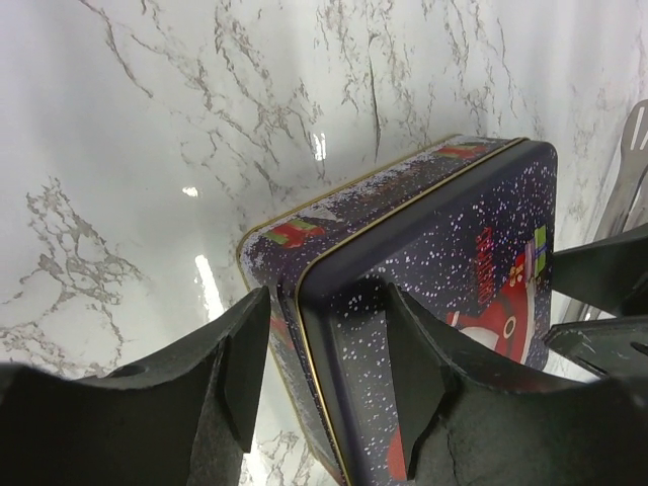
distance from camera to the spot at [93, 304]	15.6 cm
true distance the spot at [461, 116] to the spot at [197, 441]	24.3 cm
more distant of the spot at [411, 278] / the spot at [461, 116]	The spot at [461, 116]
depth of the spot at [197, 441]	6.8 cm
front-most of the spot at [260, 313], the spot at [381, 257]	The spot at [260, 313]
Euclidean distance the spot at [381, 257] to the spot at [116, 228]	10.3 cm
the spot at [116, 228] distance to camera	15.4 cm
